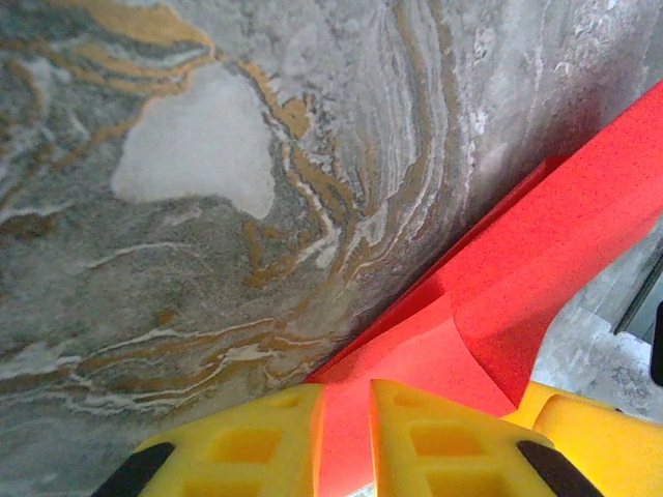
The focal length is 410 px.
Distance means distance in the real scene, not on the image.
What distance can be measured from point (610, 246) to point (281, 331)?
106mm

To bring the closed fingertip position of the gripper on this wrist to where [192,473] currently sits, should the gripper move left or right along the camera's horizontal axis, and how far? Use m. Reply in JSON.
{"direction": "left", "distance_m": 0.022}

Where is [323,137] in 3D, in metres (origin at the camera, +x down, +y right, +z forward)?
(-0.016, -0.002, 0.060)

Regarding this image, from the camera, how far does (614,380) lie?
0.552 meters

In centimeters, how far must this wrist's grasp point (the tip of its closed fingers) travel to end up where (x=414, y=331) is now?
2.3

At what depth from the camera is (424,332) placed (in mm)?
99

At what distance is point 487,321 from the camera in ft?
0.367

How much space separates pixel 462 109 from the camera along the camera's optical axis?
0.078 m

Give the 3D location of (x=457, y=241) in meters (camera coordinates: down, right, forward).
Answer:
(-0.002, 0.030, 0.101)

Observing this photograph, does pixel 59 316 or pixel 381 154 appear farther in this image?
pixel 381 154

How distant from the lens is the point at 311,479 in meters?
0.072

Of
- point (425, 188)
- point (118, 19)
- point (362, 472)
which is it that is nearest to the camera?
point (118, 19)

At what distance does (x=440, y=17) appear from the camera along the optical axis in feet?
0.207

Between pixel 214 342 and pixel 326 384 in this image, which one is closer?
pixel 214 342

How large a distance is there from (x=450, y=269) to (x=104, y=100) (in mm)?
77

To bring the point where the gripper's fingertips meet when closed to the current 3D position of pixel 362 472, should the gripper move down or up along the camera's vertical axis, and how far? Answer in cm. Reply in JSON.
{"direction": "down", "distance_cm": 2.4}

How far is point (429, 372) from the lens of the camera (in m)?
0.108

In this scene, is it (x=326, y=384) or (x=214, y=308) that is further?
(x=326, y=384)

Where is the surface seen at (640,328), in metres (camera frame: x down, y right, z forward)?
(0.078, 0.296, 0.392)

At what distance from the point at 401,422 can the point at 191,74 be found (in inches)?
2.39

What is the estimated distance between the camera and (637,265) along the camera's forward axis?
30.3cm

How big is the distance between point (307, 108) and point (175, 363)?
0.043 meters

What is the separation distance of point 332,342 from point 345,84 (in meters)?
0.052

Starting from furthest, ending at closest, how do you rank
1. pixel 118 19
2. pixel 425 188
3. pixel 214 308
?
pixel 425 188 > pixel 214 308 > pixel 118 19

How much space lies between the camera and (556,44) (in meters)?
0.088

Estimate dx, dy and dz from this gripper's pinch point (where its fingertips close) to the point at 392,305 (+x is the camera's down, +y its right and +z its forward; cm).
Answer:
(-2.2, 1.1, 0.0)

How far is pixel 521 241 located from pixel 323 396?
0.199 ft
